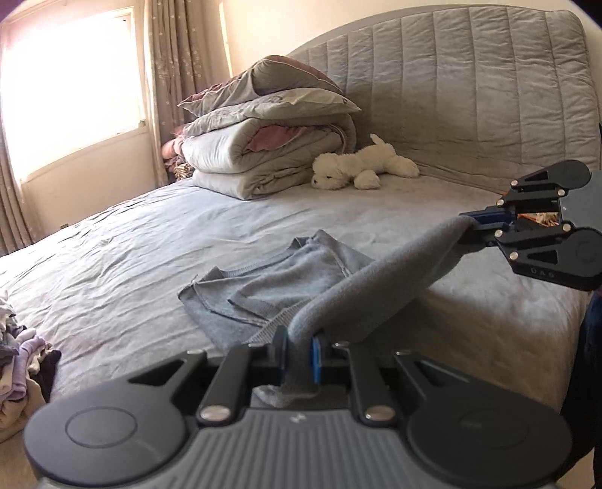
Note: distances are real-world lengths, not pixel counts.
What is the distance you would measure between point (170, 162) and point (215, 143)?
1.398m

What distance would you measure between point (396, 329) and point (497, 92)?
77.8 cm

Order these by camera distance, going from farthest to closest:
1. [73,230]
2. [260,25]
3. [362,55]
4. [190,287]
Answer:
[260,25]
[73,230]
[362,55]
[190,287]

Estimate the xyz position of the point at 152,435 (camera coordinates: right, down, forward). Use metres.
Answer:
(-0.032, 0.038, 0.048)

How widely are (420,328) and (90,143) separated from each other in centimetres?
273.3

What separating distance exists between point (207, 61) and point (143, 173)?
4.039ft

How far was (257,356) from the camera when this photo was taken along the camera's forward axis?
0.098 meters

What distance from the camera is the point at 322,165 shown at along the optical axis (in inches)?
30.87

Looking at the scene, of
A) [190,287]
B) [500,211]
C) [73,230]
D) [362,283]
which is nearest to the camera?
[362,283]

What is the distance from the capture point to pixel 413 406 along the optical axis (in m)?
0.068

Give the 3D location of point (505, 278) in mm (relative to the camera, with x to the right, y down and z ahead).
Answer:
(302, 19, 327)

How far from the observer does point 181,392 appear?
0.068 m

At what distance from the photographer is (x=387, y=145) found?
81.5cm

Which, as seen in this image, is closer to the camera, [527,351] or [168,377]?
[168,377]

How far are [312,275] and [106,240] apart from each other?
73.6 cm

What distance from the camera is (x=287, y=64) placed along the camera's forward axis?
76.2 cm

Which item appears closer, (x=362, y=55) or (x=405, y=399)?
(x=405, y=399)

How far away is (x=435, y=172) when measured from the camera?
2.503 feet

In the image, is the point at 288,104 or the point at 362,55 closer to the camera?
the point at 288,104

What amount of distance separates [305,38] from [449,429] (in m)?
1.660

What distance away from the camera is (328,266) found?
0.395m

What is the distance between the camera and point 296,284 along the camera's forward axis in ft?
1.223

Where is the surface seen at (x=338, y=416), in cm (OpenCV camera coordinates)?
(1.0, 3.6, 6.0)
